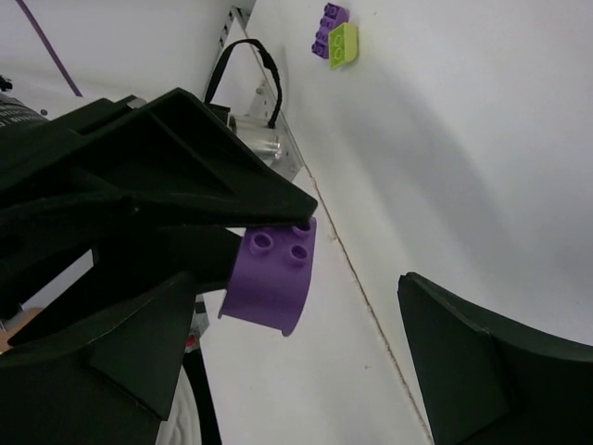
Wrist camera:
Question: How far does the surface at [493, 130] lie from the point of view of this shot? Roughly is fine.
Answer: 12 inches.

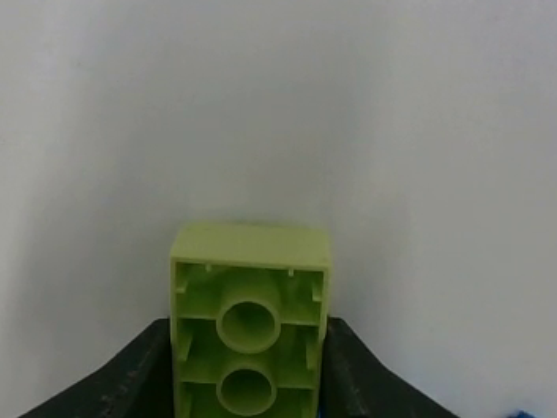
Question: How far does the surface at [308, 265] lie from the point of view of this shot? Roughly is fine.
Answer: 5 inches.

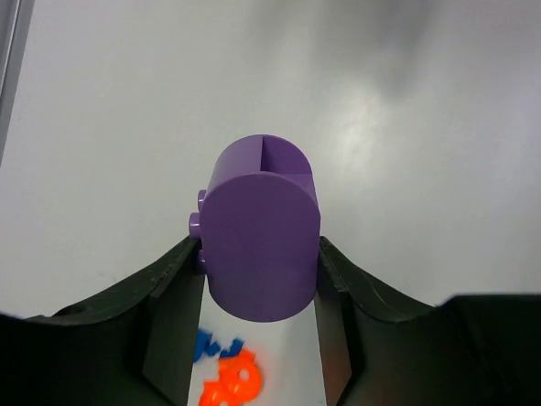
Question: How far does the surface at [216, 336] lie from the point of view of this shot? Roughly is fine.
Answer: 16 inches.

